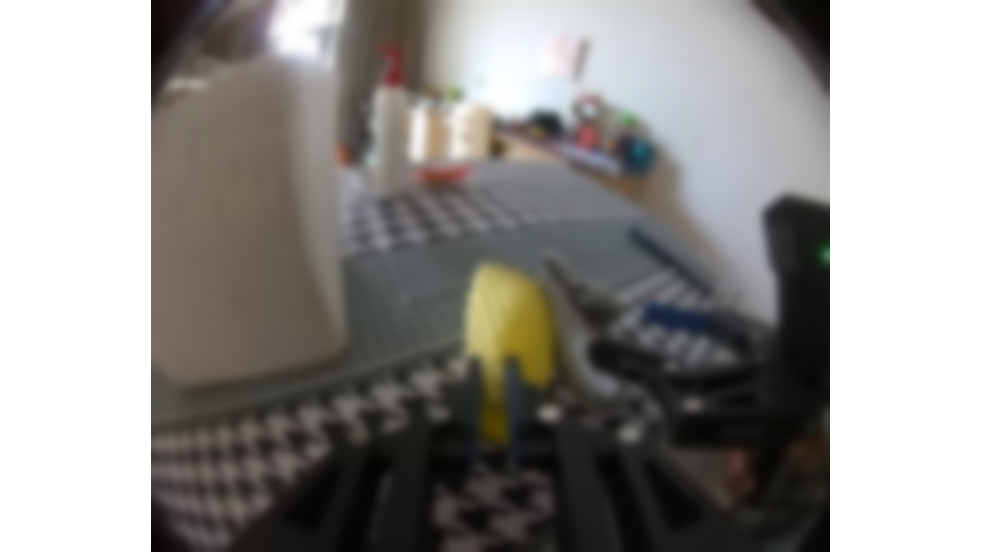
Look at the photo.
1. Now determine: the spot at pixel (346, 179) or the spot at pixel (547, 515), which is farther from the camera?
The spot at pixel (346, 179).
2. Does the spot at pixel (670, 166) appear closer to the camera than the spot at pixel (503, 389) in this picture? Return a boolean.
false
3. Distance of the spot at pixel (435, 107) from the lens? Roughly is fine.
1.43 meters or so.
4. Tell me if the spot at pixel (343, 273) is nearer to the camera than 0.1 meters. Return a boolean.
false
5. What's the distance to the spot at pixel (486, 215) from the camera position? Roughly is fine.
0.30 meters.
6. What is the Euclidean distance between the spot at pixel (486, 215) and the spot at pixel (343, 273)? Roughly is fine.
Close to 0.18 meters.
